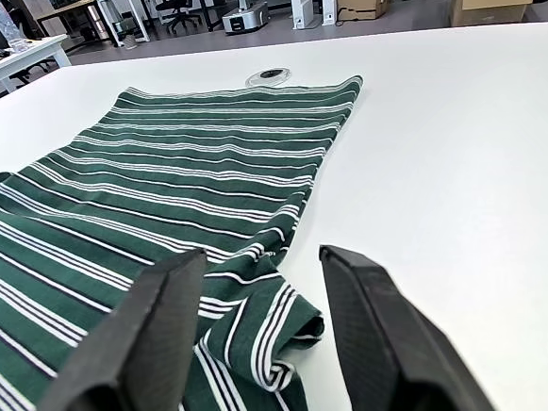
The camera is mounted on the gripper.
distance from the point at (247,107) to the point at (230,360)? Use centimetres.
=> approx 31.2 centimetres
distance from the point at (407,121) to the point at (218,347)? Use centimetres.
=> approx 25.9 centimetres
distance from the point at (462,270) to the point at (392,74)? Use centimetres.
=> approx 27.7 centimetres
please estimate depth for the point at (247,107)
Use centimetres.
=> Its depth is about 37.1 centimetres.
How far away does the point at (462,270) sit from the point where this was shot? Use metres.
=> Close to 0.159 metres.
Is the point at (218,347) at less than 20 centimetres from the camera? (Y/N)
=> Y.
